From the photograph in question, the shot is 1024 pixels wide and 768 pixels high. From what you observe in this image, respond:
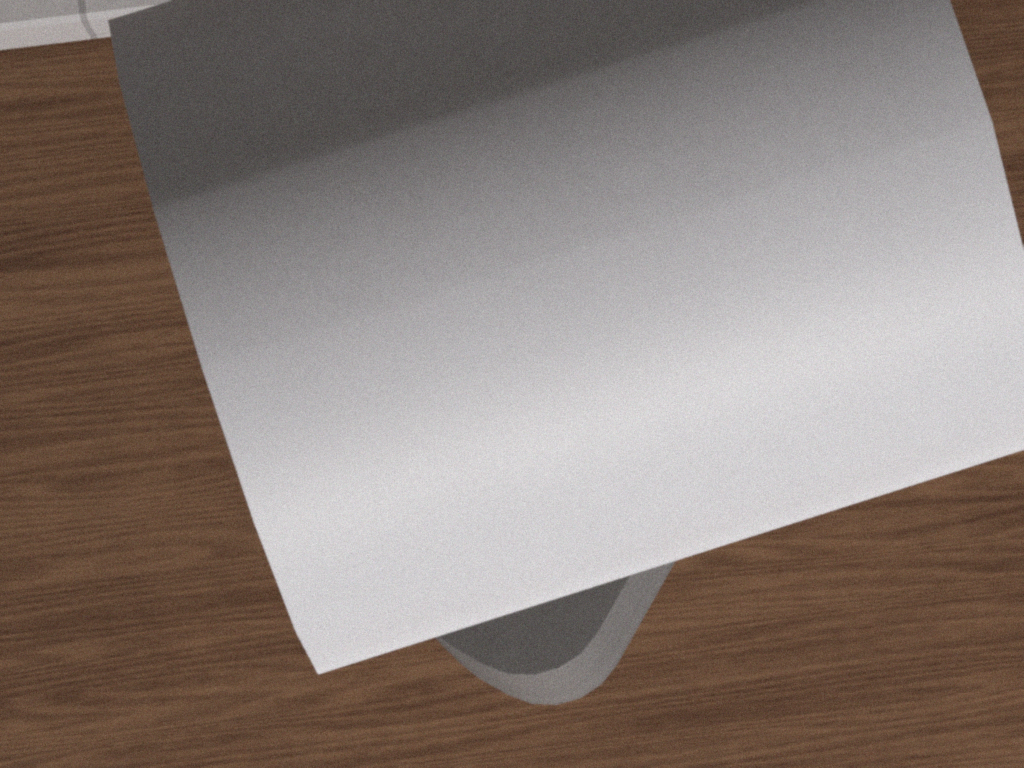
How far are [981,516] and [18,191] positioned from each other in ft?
2.04

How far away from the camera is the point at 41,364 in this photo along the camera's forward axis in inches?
74.33

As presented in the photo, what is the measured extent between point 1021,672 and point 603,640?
4.283 ft

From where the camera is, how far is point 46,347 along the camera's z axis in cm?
188.9

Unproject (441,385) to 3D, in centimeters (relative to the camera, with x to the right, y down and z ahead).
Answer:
(-1.0, 0.0, 42.6)

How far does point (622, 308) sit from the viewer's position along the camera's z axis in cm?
42.6

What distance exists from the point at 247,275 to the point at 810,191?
7.8 cm

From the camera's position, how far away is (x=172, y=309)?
6.207 feet

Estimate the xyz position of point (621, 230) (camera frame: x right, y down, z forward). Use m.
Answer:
(0.015, -0.021, 0.423)

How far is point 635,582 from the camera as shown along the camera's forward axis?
0.59 metres

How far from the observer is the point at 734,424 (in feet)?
1.43

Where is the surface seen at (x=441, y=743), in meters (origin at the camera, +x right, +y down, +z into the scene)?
(-0.042, 0.216, 1.857)

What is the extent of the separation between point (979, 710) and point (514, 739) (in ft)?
0.92

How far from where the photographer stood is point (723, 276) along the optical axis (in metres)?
0.43

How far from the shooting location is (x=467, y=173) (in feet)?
1.39

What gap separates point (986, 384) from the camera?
444mm

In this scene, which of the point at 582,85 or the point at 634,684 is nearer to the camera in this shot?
the point at 582,85

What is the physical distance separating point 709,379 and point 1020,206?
4.912 ft

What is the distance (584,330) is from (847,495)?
0.06m
